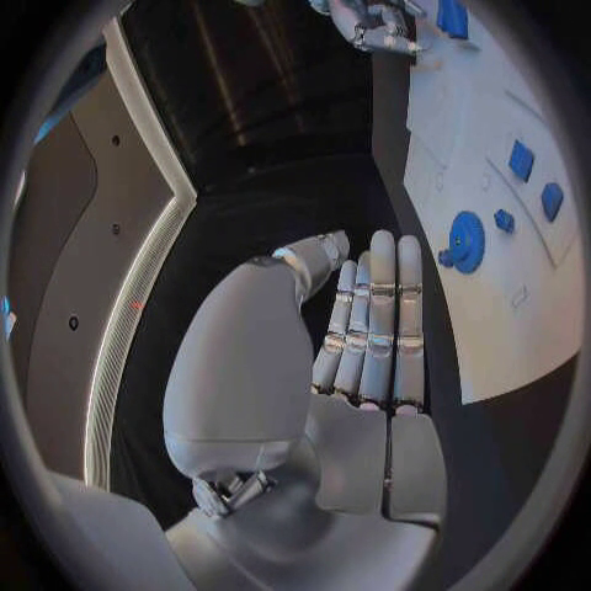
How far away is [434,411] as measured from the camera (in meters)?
0.231

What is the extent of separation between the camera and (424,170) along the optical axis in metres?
0.244

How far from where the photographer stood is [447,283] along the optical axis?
0.208 meters

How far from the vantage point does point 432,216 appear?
24.0 cm

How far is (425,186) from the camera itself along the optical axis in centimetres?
25.1

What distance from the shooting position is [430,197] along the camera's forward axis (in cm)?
24.0

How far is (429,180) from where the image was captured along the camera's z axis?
0.758ft
